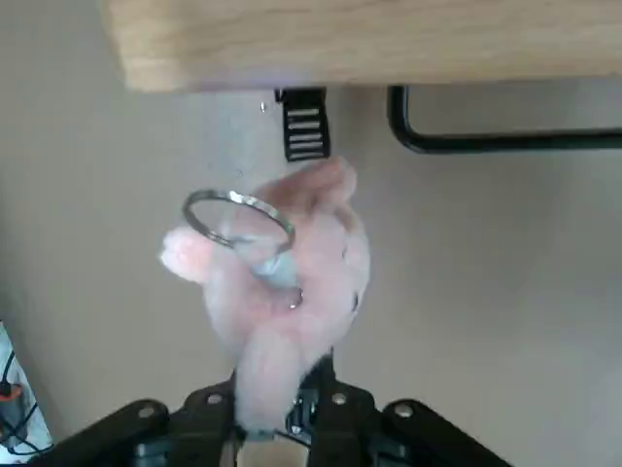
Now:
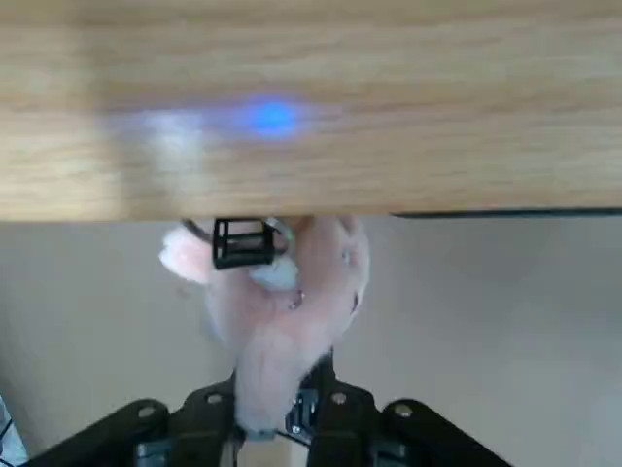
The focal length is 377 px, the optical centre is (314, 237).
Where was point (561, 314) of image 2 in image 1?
[568, 291]
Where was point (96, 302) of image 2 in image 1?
[119, 284]
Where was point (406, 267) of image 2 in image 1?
[417, 245]
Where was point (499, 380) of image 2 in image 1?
[508, 359]
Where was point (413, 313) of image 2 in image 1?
[424, 292]
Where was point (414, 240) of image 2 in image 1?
[424, 219]
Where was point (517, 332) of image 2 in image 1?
[525, 309]
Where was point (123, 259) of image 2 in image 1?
[145, 242]
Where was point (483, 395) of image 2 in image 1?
[493, 374]
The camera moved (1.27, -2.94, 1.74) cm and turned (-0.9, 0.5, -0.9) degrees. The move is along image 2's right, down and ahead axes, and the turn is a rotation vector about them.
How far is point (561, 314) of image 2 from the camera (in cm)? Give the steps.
Same point in image 1: (568, 291)
Lens distortion: small
With the camera's turn undone = (568, 291) rotated by (0.9, -0.5, 0.9) degrees = (562, 289)
Shift in y = 289 - 314 = -25 px
Pixels from centre = 289 - 237 = 52 px
Depth = (focal length * move down - pixels from centre * move ahead) / shift = (377 * (-2.94) - 52 * 1.74) / (-25) = (-1108.38 - 90.48) / (-25) = -1198.86 / (-25) = 48.0 cm
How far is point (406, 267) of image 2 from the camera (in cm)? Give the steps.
Same point in image 1: (417, 245)
Lens distortion: small
With the camera's turn undone = (417, 245) rotated by (0.9, -0.5, 0.9) degrees = (413, 241)
Shift in y = 241 - 267 = -26 px
Pixels from centre = 241 - 237 = 4 px
Depth = (focal length * move down - pixels from centre * move ahead) / shift = (377 * (-2.94) - 4 * 1.74) / (-26) = (-1108.38 - 6.96) / (-26) = -1115.34 / (-26) = 42.9 cm
